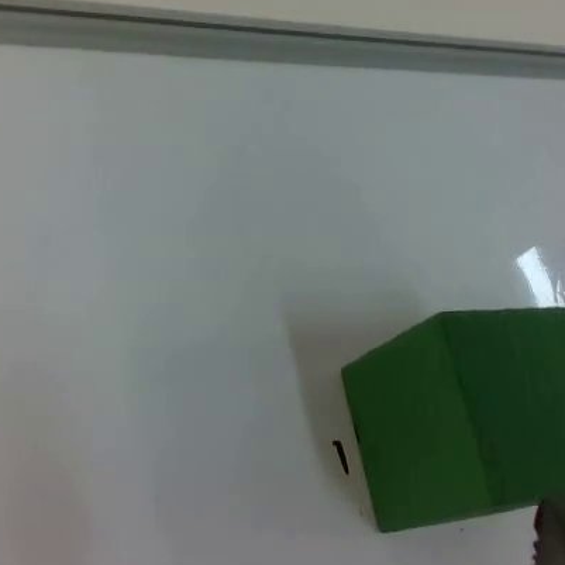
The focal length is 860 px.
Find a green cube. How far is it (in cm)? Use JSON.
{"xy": [481, 414], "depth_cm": 20.8}
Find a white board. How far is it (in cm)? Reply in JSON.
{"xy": [130, 257], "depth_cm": 24.7}
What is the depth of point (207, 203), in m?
0.265
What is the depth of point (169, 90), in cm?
27.5
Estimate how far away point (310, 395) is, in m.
0.255
